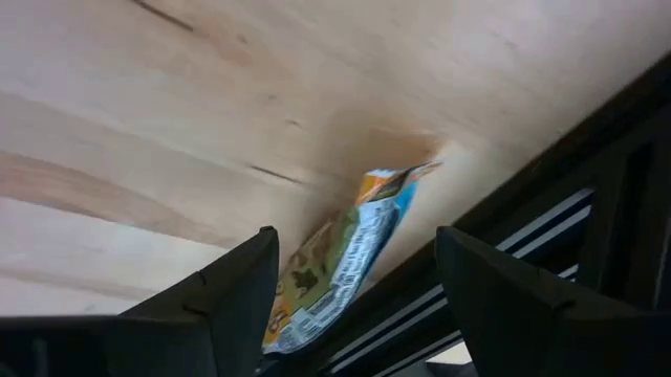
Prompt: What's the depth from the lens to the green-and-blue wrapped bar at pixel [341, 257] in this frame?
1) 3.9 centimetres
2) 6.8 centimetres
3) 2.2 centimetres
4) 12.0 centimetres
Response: 4

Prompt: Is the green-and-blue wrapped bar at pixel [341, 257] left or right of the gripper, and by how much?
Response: Left 0.8 centimetres.

